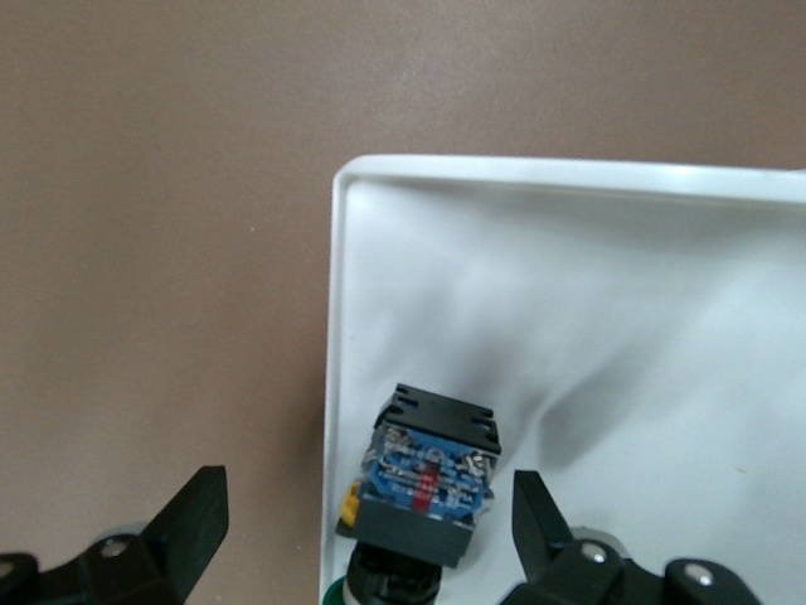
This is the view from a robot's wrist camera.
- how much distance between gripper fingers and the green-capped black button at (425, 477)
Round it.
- 0.03 meters.
